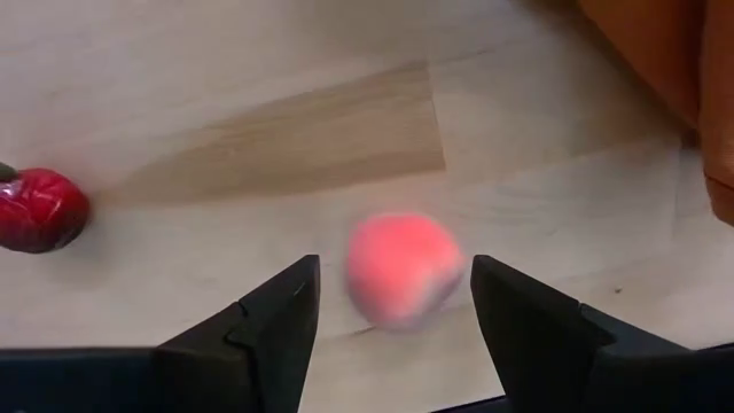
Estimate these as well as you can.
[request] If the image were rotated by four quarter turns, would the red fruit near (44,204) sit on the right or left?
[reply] Left
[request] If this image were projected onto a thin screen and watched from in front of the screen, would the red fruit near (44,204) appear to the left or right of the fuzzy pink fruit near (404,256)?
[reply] Left
